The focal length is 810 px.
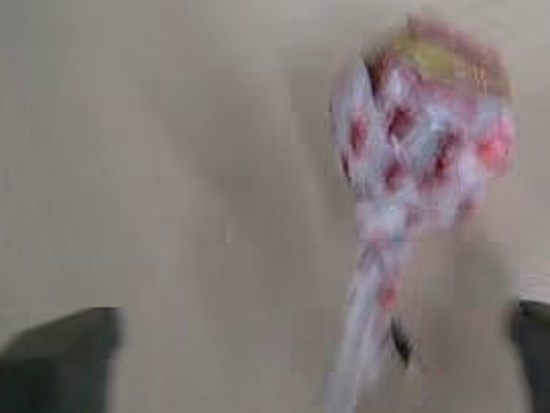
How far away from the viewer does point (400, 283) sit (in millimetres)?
114

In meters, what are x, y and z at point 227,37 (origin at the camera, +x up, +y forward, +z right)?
(0.028, 0.137, -0.008)

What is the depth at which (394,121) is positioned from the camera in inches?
4.12

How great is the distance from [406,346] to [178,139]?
2.00 inches

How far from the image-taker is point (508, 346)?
109 millimetres

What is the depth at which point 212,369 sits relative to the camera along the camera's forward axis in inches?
4.57

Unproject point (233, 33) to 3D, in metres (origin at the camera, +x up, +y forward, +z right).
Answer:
(0.029, 0.137, -0.007)

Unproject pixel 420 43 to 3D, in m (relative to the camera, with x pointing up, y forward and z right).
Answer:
(0.022, 0.108, 0.019)

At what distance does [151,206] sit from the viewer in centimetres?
12.9

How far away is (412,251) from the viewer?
117mm

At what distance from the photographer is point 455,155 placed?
103 mm

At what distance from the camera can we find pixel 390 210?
10.5 centimetres

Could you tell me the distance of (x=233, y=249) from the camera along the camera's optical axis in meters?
0.123
